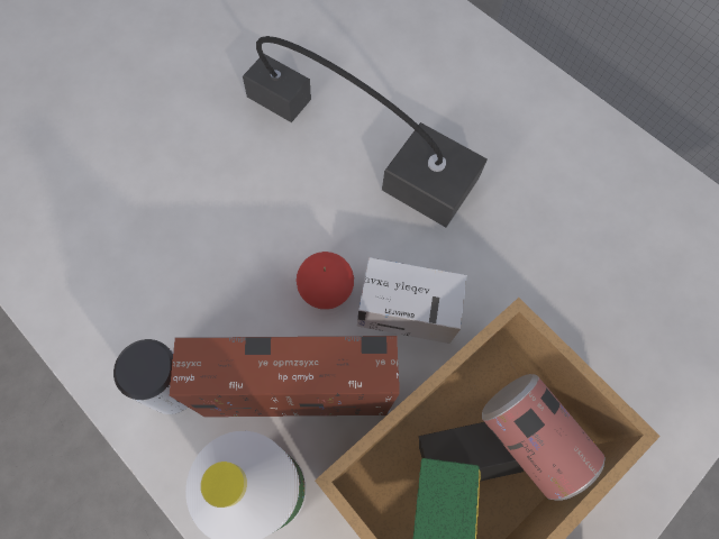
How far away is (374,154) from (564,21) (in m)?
0.889

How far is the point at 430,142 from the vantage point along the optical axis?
0.704 metres

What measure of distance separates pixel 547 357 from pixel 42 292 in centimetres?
65.3

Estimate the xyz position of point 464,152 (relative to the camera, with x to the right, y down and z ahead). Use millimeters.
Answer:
(145, -162, 801)

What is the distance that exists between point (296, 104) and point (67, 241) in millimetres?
379

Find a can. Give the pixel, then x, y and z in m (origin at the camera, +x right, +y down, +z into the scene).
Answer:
(544,438), at (0.182, 0.167, 0.576)

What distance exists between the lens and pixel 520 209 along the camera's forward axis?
2.747ft

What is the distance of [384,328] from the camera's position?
2.456ft

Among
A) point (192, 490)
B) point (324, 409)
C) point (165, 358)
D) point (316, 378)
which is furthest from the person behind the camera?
point (324, 409)

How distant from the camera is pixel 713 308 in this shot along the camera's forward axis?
793 mm

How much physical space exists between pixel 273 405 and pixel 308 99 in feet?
1.577

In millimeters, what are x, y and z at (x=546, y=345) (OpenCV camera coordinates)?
(209, 85, 653)

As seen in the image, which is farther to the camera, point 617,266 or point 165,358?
point 617,266

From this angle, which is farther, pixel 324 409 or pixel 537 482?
pixel 324 409

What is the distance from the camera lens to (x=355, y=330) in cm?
76.2

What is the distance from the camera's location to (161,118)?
872 millimetres

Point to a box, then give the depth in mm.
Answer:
[285, 375], 572 mm

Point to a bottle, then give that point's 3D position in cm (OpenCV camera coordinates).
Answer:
(244, 487), at (-8.0, 15.2, 40.0)

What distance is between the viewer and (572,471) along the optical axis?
0.573 metres

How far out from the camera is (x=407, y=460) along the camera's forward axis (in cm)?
70.1
